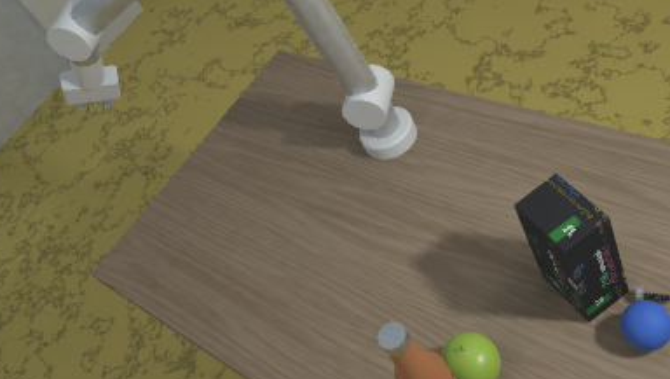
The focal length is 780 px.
What's the depth to the box seen at (x=573, y=247)? Roughly is fine.
Answer:
86 centimetres
How far away does the ball seen at (x=646, y=325) sit from the point where this was shot? Roughly is fine.
Answer:
89 centimetres
how far is the box seen at (x=573, y=247) from the spot at (x=623, y=199) in real life
Roughly is fine.
Answer:
24 centimetres
In this picture, how far from the camera is the spot at (x=608, y=234)? Roughly is fine.
Answer:
88 centimetres
Between the spot at (x=91, y=248) and the spot at (x=369, y=70), which is at greater depth?
Answer:
the spot at (x=91, y=248)
